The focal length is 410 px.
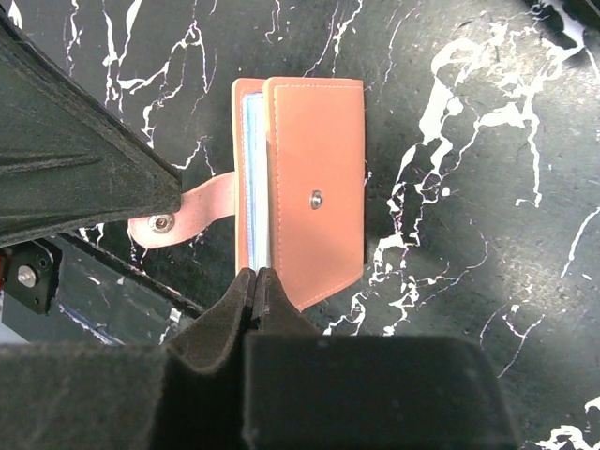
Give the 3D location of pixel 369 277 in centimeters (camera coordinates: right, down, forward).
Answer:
(4.1, 3.2, 24.6)

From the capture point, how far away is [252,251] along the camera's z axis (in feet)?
0.585

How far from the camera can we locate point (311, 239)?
0.195 m

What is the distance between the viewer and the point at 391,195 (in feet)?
0.754

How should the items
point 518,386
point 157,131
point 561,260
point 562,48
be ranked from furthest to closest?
point 157,131
point 518,386
point 561,260
point 562,48

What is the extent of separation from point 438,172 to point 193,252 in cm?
16.7

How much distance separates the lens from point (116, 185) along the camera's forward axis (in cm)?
14.0

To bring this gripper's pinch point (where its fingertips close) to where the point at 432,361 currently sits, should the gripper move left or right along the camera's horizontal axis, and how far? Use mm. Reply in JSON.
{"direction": "right", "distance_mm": 27}

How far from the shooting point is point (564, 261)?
0.211 meters

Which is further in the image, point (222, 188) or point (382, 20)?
point (382, 20)

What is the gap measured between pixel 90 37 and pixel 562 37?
0.274 meters

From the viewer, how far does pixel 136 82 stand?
0.263 m

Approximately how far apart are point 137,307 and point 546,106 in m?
0.299

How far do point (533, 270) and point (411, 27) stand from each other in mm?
139

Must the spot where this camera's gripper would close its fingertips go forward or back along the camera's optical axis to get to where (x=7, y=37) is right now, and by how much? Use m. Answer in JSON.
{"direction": "back", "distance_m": 0.044}

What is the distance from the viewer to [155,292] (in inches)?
12.04

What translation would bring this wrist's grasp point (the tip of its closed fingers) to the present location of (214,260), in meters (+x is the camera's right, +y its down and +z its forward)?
(-0.044, 0.005, 0.130)

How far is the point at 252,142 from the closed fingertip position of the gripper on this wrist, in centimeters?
5.8

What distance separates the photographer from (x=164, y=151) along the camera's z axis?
0.883 ft

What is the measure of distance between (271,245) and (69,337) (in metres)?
0.277

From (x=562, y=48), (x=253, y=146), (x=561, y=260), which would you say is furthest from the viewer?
(x=561, y=260)

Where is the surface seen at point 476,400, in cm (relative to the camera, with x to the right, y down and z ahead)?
(1.3, 1.3, 3.1)

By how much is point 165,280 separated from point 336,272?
144mm

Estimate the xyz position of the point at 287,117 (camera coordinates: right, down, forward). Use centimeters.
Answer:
(-0.6, -4.5, 17.2)

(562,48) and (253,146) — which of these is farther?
(562,48)

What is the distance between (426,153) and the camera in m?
0.219

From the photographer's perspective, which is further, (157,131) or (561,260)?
(157,131)
